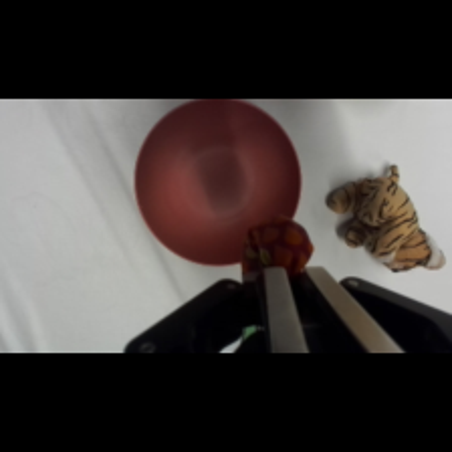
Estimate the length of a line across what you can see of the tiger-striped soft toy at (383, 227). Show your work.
True size ≈ 11.9 cm
Edge pixels: (359, 182), (406, 269)
Apparent size = sqrt((406 - 359)^2 + (269 - 182)^2) = 99 px
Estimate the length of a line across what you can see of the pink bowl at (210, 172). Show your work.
True size ≈ 16.9 cm
Edge pixels: (152, 231), (277, 125)
Apparent size = sqrt((277 - 152)^2 + (231 - 125)^2) = 164 px
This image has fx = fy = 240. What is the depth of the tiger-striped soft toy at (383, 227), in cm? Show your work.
Distance from the camera = focal length * true size / apparent size = 240 * 11.9 / 99 = 28.8 cm
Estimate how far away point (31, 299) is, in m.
0.335
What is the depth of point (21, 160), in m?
0.294
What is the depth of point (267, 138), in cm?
26.3
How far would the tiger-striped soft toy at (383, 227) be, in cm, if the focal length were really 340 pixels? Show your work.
Distance from the camera = focal length * true size / apparent size = 340 * 11.9 / 99 = 40.9 cm
